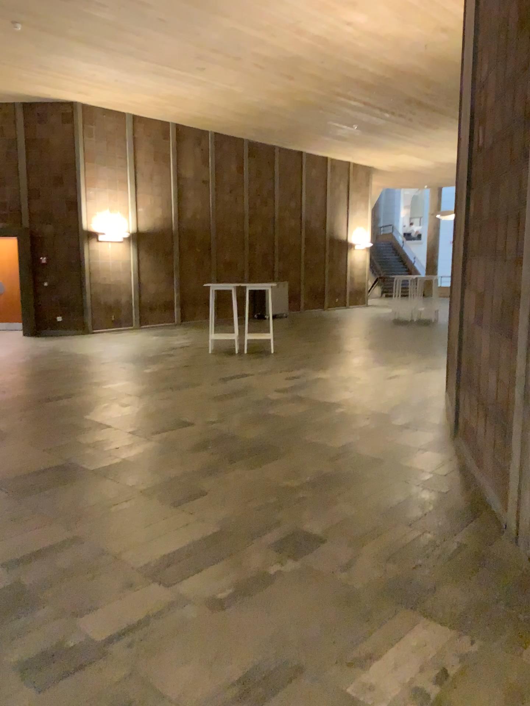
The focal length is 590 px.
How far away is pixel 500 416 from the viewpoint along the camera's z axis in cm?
371

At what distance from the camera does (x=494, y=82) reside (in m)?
3.64

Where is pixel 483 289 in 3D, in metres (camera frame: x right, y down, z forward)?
(1.50, -0.43, 4.08)

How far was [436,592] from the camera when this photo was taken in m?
2.74

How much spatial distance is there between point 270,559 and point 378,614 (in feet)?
2.22

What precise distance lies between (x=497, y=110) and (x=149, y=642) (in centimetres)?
357

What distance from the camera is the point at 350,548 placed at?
3.16m

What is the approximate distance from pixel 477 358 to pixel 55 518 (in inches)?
118

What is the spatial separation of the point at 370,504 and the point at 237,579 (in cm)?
118

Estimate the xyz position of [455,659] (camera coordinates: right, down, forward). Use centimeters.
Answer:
(74, 120, 229)

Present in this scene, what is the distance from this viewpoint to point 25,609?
2602mm

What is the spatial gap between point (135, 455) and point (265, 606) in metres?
2.21

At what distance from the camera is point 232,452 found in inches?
184

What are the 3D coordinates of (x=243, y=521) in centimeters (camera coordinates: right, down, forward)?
(-14, 101, 350)

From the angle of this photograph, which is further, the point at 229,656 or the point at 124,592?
the point at 124,592

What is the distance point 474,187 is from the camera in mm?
3934

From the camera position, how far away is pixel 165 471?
4254 millimetres

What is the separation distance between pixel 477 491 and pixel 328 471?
3.37 ft

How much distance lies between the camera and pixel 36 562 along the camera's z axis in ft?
9.88
